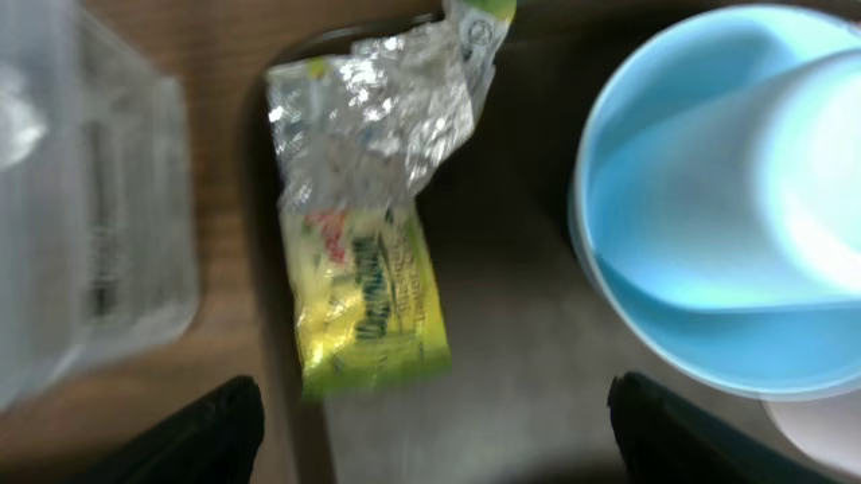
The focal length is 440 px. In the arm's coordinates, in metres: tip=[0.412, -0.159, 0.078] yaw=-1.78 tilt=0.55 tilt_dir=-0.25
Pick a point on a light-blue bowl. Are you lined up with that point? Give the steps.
Light-blue bowl: at (782, 354)
Going straight down, the gripper lands at: (425, 351)
Error right in the image ≈ 0.115 m
Error up in the image ≈ 0.003 m
Image right, in the arm's axes = (cos(yaw), sin(yaw)) = (cos(-1.78), sin(-1.78)) = (-0.208, -0.978)
Image up, in the arm's axes = (-sin(yaw), cos(yaw)) = (0.978, -0.208)
Move = error right * image right + error up * image up = 0.115 * (-0.208, -0.978) + 0.003 * (0.978, -0.208) = (-0.021, -0.113) m
Goal = tip + move = (0.412, -0.159) + (-0.021, -0.113) = (0.391, -0.272) m
Length of the move = sqrt((-0.021)^2 + (-0.113)^2) = 0.115 m
Lined up (within 0.02 m)? 0.115 >= 0.02, so no
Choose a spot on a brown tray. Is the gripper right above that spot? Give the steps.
Brown tray: at (503, 422)
Going straight down, the gripper lands at: (425, 351)
Error right in the image ≈ 0.032 m
Error up in the image ≈ -0.031 m
Image right, in the arm's axes = (cos(yaw), sin(yaw)) = (cos(-1.78), sin(-1.78)) = (-0.208, -0.978)
Image up, in the arm's axes = (-sin(yaw), cos(yaw)) = (0.978, -0.208)
Move = error right * image right + error up * image up = 0.032 * (-0.208, -0.978) + (-0.031) * (0.978, -0.208) = (-0.037, -0.025) m
Goal = tip + move = (0.412, -0.159) + (-0.037, -0.025) = (0.375, -0.184) m
Length of the move = sqrt((-0.037)^2 + (-0.025)^2) = 0.045 m
Lined up (within 0.02 m)? 0.045 >= 0.02, so no
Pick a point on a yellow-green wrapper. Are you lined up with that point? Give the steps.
Yellow-green wrapper: at (369, 313)
Going straight down, the gripper lands at: (425, 351)
Error right in the image ≈ -0.022 m
Error up in the image ≈ 0.013 m
Image right, in the arm's axes = (cos(yaw), sin(yaw)) = (cos(-1.78), sin(-1.78)) = (-0.208, -0.978)
Image up, in the arm's axes = (-sin(yaw), cos(yaw)) = (0.978, -0.208)
Move = error right * image right + error up * image up = -0.022 * (-0.208, -0.978) + 0.013 * (0.978, -0.208) = (0.017, 0.019) m
Goal = tip + move = (0.412, -0.159) + (0.017, 0.019) = (0.429, -0.140) m
Length of the move = sqrt(0.017^2 + 0.019^2) = 0.025 m
Lined up (within 0.02 m)? 0.025 >= 0.02, so no
